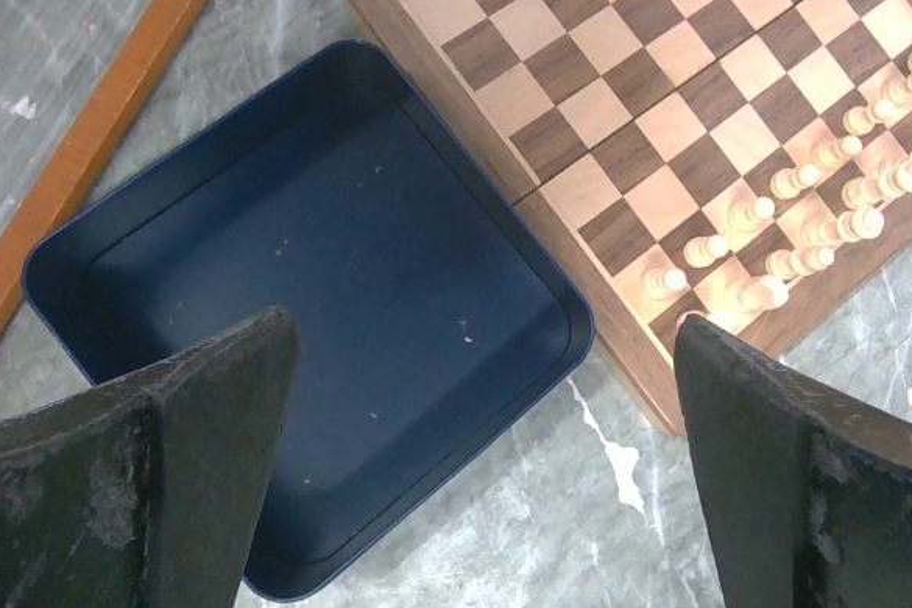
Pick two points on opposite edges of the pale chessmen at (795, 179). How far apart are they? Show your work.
Real size ≈ 2.9 cm
Edge pixels: (772, 191), (818, 168)
Size in the image = √((818 − 772)² + (191 − 168)²) = 51 px
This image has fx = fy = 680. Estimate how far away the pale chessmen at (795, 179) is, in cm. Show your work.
Depth = focal length × real size / size in the image = 680 × 2.9 / 51 = 38.7 cm
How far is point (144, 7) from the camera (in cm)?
35.2
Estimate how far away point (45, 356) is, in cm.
31.9
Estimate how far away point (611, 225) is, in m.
0.346
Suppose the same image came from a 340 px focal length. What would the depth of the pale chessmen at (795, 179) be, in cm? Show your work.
Depth = focal length × real size / size in the image = 340 × 2.9 / 51 = 19.3 cm
